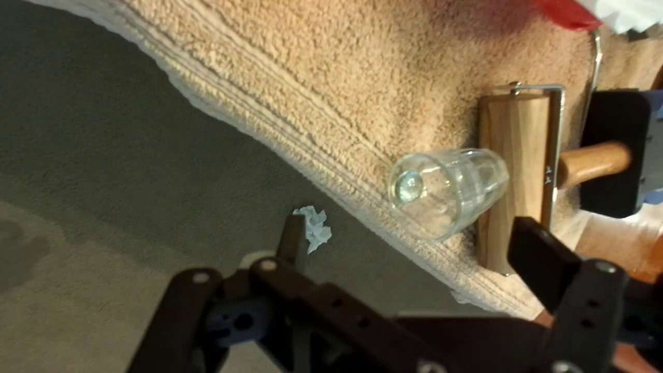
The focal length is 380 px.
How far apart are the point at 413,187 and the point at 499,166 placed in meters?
0.055

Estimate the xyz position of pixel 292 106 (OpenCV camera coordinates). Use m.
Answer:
(-0.021, -0.041, 0.193)

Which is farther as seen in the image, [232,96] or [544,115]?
[544,115]

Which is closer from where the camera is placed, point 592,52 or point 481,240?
point 481,240

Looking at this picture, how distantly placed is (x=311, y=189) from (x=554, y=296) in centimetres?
93.2

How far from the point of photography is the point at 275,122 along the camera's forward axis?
0.195 meters

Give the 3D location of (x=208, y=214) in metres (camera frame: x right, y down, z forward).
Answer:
(-0.311, 0.066, 0.940)

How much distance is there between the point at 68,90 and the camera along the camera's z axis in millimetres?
768

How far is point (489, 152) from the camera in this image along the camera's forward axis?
234mm

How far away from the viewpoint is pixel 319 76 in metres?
0.196

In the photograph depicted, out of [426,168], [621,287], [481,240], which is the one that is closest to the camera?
[621,287]

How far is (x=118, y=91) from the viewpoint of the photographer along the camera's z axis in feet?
2.651

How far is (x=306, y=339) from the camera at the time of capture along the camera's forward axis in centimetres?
9.6

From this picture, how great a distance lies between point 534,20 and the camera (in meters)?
0.266

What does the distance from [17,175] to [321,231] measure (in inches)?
27.04

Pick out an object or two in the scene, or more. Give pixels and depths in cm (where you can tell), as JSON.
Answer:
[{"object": "peach terry towel", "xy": [331, 62], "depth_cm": 19.8}, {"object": "pale wooden roller", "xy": [515, 151], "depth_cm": 23.1}, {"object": "clear tapered glass cup", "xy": [456, 192]}]

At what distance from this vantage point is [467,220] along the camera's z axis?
206 mm
